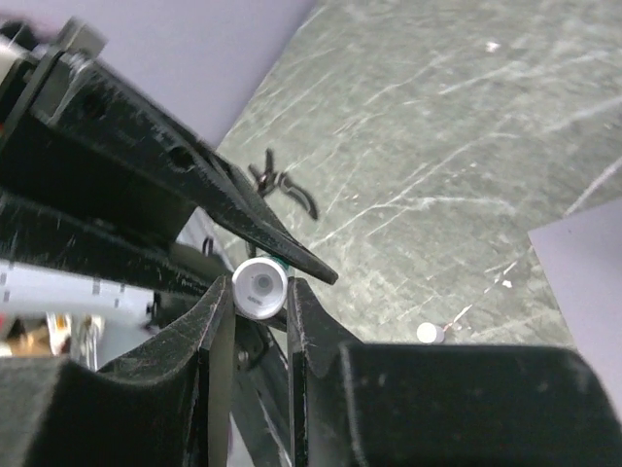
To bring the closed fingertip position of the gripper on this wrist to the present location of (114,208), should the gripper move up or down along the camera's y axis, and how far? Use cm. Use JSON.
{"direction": "up", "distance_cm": 2.8}

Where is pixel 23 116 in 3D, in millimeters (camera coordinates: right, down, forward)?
(-84, -34, 117)

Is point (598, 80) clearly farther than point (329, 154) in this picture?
No

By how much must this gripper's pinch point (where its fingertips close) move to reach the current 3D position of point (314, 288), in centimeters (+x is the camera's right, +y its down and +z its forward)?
(2.0, 5.3, 39.7)

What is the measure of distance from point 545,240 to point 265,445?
0.397 meters

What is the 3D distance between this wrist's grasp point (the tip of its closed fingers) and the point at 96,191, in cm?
7.1

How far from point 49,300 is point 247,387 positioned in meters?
0.276

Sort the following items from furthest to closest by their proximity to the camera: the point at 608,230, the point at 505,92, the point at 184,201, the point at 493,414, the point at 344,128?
the point at 344,128, the point at 505,92, the point at 608,230, the point at 184,201, the point at 493,414

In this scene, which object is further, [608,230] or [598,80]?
[598,80]

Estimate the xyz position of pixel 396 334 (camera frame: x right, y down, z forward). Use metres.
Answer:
(0.091, 0.109, 0.463)

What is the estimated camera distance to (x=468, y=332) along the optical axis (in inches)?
16.41

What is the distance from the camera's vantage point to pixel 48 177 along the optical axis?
0.434 ft

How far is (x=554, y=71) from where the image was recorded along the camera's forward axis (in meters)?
0.425

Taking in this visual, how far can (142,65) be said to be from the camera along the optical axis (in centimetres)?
62.6

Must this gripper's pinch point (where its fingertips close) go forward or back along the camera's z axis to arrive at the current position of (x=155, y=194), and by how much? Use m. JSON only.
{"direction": "forward", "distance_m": 0.027}

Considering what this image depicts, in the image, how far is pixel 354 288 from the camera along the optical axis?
509 mm

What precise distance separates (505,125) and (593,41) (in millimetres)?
101

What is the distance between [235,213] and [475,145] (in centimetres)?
37.4

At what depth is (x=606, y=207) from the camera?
371 mm

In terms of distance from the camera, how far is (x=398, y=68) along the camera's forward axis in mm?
544

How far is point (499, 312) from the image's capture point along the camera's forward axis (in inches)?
15.94

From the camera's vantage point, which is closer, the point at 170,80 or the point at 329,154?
the point at 329,154

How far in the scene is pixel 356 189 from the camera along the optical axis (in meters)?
0.540

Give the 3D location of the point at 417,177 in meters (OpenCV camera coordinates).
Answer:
(0.121, -0.064, 0.492)

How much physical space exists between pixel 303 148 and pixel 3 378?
0.603 metres

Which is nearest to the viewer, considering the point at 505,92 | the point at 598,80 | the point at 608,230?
the point at 608,230

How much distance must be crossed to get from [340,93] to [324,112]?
0.112 feet
